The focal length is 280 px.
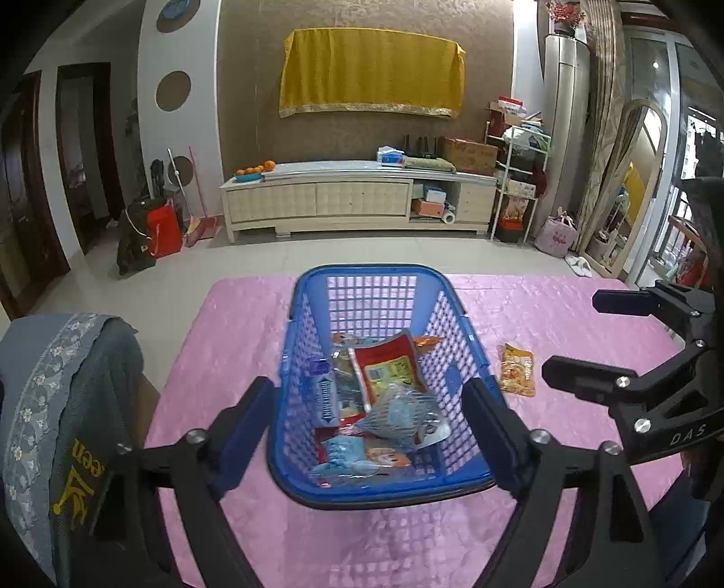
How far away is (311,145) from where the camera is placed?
1.617 m

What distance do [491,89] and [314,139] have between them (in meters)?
1.340

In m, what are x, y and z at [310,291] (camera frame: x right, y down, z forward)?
(-0.067, -0.015, 0.324)

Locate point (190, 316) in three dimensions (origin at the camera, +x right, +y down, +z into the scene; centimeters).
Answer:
(-80.2, 5.7, 108.1)

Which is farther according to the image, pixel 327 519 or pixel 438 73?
pixel 438 73

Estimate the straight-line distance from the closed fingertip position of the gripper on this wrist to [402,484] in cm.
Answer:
8.3

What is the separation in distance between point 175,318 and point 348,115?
61.91 inches

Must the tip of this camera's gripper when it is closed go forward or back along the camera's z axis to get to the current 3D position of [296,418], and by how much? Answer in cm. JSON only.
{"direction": "forward", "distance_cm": 7.9}

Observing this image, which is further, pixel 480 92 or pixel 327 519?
pixel 480 92

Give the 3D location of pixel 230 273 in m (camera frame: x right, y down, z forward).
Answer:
(-0.721, -0.164, 1.339)

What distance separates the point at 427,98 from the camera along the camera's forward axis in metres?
1.401

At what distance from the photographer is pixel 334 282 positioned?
0.343m

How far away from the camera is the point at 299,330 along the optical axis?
0.866 feet

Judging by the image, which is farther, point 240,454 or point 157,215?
point 157,215

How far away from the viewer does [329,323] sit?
372 millimetres

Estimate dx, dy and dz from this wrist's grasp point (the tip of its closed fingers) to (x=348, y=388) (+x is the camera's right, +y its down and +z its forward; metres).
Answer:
(-0.021, 0.063, 0.181)

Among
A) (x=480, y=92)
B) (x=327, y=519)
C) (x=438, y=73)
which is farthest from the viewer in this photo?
(x=480, y=92)

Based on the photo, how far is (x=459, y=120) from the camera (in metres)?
1.561

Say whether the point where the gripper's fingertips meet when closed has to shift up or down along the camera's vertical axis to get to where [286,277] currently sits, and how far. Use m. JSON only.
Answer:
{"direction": "up", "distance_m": 0.088}

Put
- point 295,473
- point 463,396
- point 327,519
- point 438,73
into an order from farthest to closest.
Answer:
point 438,73
point 327,519
point 295,473
point 463,396

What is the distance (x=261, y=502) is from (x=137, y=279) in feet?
5.704

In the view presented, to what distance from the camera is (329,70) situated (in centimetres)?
122.5

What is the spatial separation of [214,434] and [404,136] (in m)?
1.980

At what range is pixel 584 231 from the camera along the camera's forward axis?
1.631m

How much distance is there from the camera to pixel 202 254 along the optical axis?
59.15 inches

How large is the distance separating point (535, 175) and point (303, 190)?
4.915 feet

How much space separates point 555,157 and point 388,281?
1.922 meters
